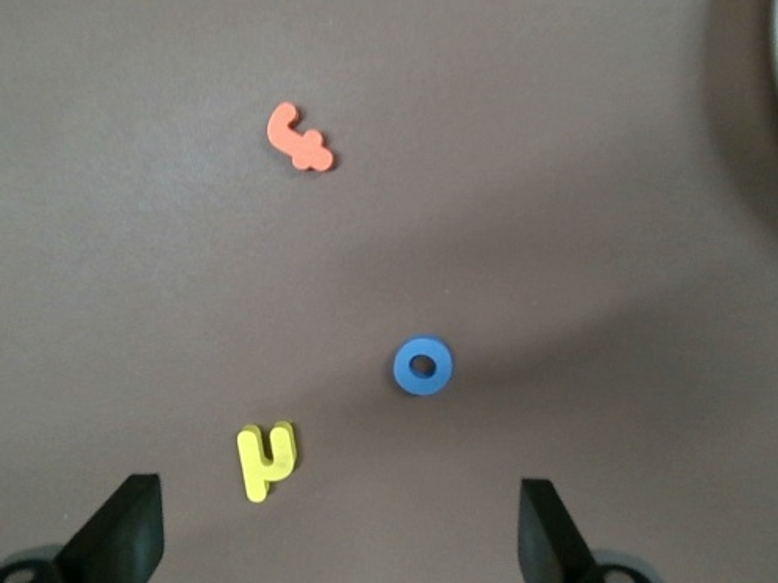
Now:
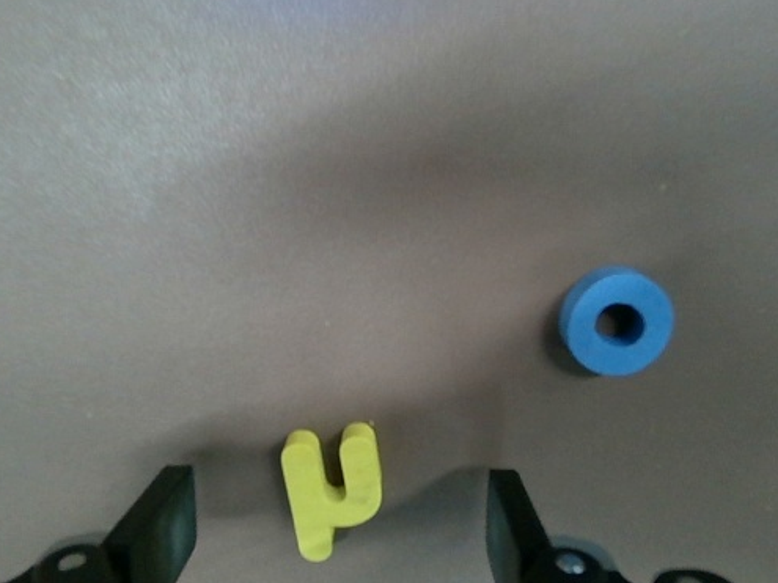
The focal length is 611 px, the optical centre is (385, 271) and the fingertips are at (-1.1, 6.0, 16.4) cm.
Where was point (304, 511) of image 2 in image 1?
[250, 472]
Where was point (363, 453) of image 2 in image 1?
[283, 437]
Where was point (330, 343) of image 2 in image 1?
[267, 376]
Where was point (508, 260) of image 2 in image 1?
[362, 331]
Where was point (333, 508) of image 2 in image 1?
[266, 470]
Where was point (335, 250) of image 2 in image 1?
[269, 324]
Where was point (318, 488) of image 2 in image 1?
[258, 458]
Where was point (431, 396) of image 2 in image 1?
[325, 406]
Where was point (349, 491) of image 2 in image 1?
[275, 459]
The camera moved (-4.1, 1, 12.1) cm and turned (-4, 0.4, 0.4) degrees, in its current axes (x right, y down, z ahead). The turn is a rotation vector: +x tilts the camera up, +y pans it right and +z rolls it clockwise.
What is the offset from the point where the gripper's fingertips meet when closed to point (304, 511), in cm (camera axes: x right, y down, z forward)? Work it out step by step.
Same point in image 1: (250, 472)
Lens distortion: small
Without the rotation = (250, 472) rotated by (4, -0.4, -0.4) degrees = (250, 427)
Shift in y = 427 − 511 = -84 px
Pixels from centre = 427 − 271 = 156 px
Depth = (focal length × move down − pixels from centre × move ahead) / shift = (611 × 1 − 156 × 12.1) / (-84) = (611 − 1887.6) / (-84) = -1276.6 / (-84) = 15.2 cm
Right of the camera = (x − centre x) × depth / focal length = (304 − 385) × 15.2 / 611 = -2.0 cm
Down from the camera = (y − centre y) × depth / focal length = (511 − 271) × 15.2 / 611 = 6.0 cm
Offset = (right, down, depth) − fingertips = (-2.0, 6.0, 15.2) − (-1.1, 6.0, 16.4) = (-0.9, 0.0, -1.2) cm
Would the fingertips close on that exact spot? yes
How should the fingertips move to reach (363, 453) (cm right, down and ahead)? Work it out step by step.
Same point in image 1: (283, 437)
Lens distortion: small
Without the rotation = (283, 437) rotated by (4, -0.4, -0.4) degrees = (281, 393)
Shift in x = 281 − 363 = -82 px
Pixels from centre = 281 − 385 = -104 px
Depth = (focal length × move right − pixels from centre × move ahead) / shift = (611 × (-4.1) − (-104) × 12.1) / (-82) = (-2505.1 − (-1258.4)) / (-82) = -1246.7 / (-82) = 15.2 cm
Right of the camera = (x − centre x) × depth / focal length = (363 − 385) × 15.2 / 611 = -0.5 cm
Down from the camera = (y − centre y) × depth / focal length = (453 − 271) × 15.2 / 611 = 4.5 cm
Offset = (right, down, depth) − fingertips = (-0.5, 4.5, 15.2) − (-1.1, 6.0, 16.4) = (0.6, -1.5, -1.2) cm
Would the fingertips close on that exact spot? maybe
